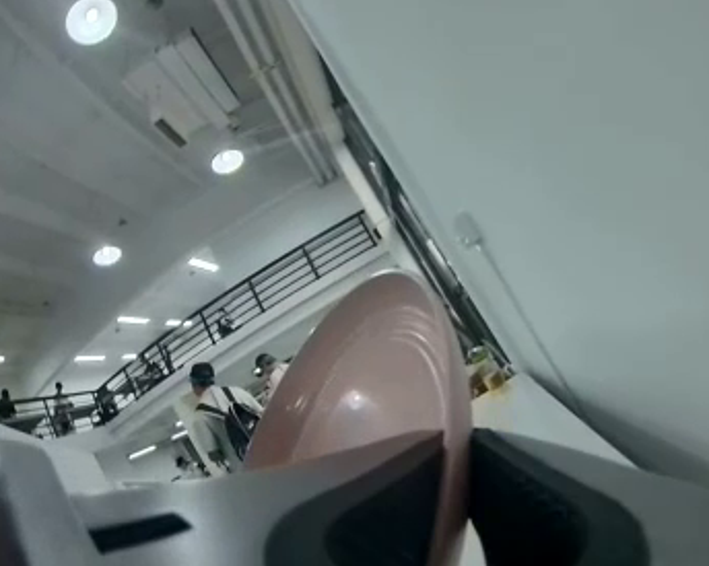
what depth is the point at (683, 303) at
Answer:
about 0.207 metres
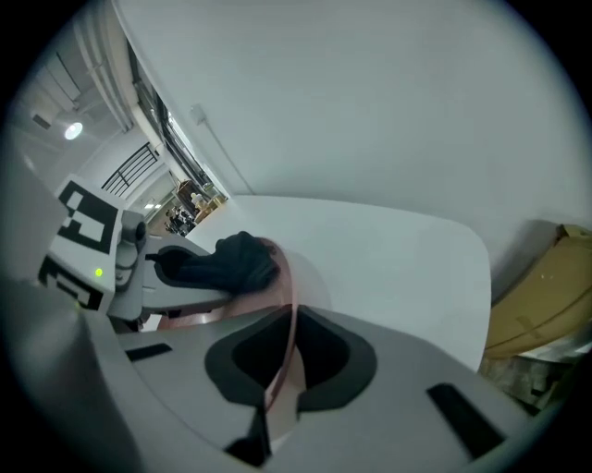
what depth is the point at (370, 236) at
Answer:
about 0.162 metres
